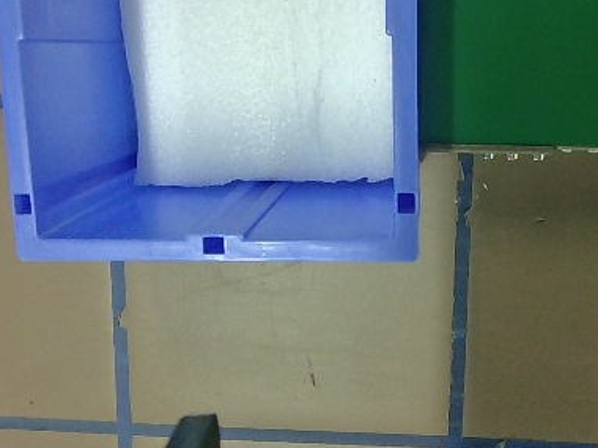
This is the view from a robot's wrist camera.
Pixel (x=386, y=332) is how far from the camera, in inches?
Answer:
Somewhere near 20.3 in.
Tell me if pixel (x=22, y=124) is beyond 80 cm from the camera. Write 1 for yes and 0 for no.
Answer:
0
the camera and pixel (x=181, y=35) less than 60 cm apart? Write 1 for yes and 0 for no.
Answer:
1
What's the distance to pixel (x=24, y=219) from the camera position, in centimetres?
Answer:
I'd estimate 38.3 cm.
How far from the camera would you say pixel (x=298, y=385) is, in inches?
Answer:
21.1 in, roughly.
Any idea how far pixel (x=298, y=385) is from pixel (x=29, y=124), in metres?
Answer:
approx 0.266 m
